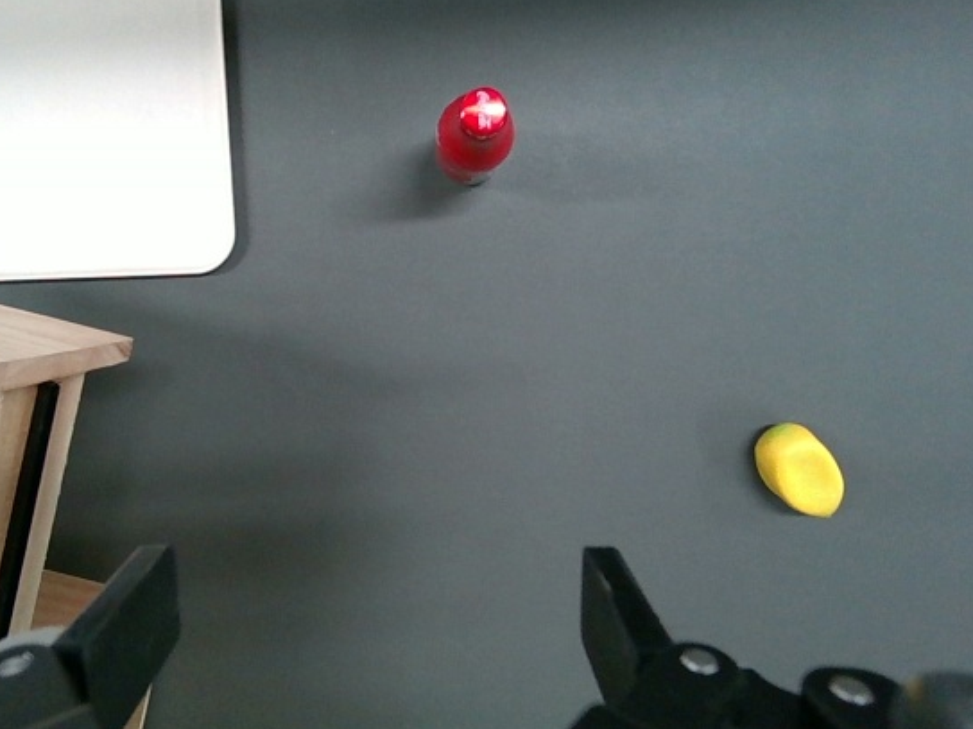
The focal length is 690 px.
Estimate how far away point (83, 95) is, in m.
0.565
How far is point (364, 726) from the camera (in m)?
0.627
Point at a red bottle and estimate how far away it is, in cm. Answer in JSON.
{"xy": [475, 126], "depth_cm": 41.0}
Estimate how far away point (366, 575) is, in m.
0.611
